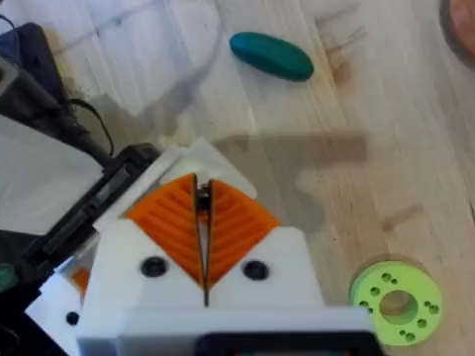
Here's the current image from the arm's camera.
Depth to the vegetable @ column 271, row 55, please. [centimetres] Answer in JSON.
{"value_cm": 36.4}
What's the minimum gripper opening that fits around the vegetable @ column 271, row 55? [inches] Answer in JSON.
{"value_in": 1.4}
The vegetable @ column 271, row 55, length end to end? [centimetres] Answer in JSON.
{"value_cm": 9.1}
